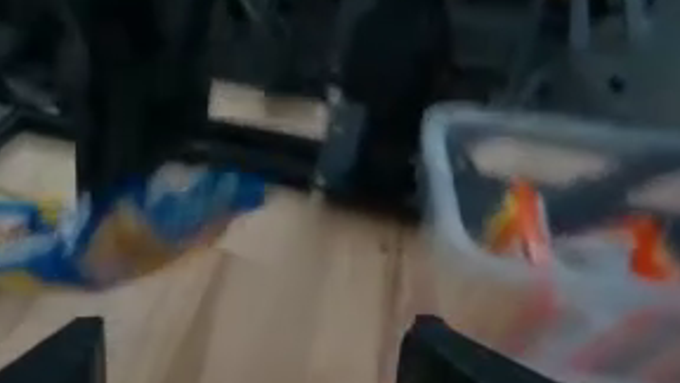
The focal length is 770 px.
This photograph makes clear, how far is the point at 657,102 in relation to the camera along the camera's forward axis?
298.2 centimetres

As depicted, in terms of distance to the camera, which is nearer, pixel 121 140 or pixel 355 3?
pixel 121 140

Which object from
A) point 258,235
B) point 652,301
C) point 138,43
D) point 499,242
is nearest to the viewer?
point 138,43

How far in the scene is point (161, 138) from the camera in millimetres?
371

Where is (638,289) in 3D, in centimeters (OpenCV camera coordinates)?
(15.8, 5.4, 45.0)

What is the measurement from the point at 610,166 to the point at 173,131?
0.379m

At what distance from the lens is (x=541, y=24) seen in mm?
2862

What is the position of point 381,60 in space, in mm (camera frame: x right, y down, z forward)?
(30, -107, 652)

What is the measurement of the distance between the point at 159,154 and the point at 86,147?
37 millimetres

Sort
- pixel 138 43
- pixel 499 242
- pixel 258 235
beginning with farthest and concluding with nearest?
pixel 258 235 > pixel 499 242 > pixel 138 43

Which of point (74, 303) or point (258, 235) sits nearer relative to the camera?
point (74, 303)

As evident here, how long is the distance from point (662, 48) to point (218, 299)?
10.770ft

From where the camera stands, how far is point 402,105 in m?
0.675

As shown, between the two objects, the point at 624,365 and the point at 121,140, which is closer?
the point at 121,140

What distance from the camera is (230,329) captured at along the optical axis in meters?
0.553

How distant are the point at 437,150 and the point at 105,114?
0.799ft

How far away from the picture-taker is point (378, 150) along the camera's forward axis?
70.2 centimetres

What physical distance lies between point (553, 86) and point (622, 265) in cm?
251.2

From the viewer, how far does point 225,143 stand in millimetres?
762

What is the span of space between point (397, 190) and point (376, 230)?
0.046 m

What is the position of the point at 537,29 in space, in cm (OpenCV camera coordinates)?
(65.1, -55.0, 281.3)

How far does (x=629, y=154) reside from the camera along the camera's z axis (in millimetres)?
627

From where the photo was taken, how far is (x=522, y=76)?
2918 mm
